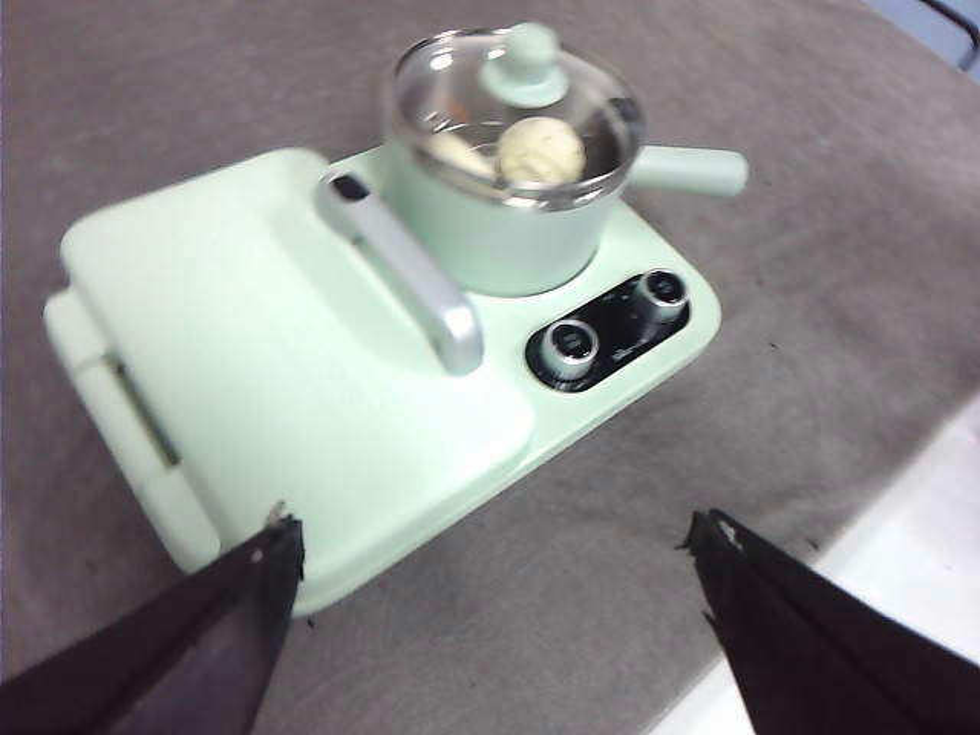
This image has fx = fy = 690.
How much more must the gripper move forward for its fingers to be level with the ridged bun located at column 539, row 150? Reply in plain English.
The along-axis distance from the fingertips to the ridged bun located at column 539, row 150 works out to 13.0 in.
gripper pushed 5 in where it points... still short of the steamer located at column 506, row 228?
yes
How far to the side of the end effector does the ridged bun located at column 539, row 150 lie? Reply in plain English.
The lateral move that lines the hand up with the ridged bun located at column 539, row 150 is 0.9 in right.
